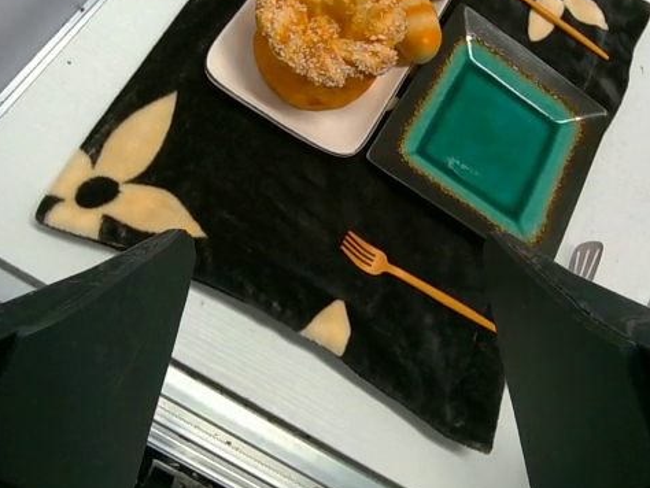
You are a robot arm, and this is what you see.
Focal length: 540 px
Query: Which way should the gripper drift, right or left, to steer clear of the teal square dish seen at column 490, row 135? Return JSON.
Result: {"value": "left"}
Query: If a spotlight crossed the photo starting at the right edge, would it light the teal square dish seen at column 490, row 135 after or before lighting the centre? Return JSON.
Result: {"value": "before"}
